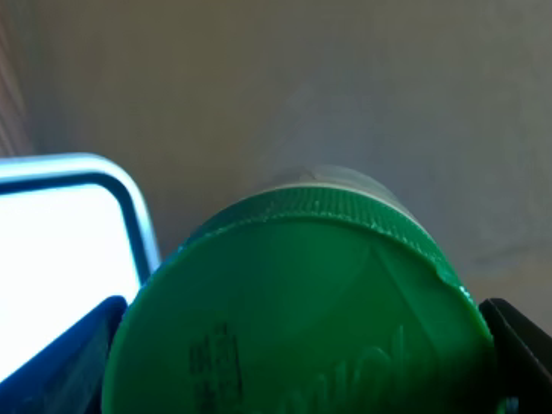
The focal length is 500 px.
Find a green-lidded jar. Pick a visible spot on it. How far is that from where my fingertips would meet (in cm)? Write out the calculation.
Where the fingertips would meet: pixel (318, 325), depth ≈ 9.5 cm
Green-lidded jar: pixel (304, 318), depth ≈ 7.2 cm
Ahead = object depth − fingertip depth = 7.2 − 9.5 = -2.3 cm
Right of the fingertips ≈ -0.2 cm
Down from the fingertips ≈ -0.9 cm
Distance = √(ahead² + right² + down²) = √((-2.3)² + (-0.2)² + (-0.9)²) = 2.5 cm
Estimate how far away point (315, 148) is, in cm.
24.2
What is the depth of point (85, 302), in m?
0.17
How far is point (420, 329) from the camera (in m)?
0.07
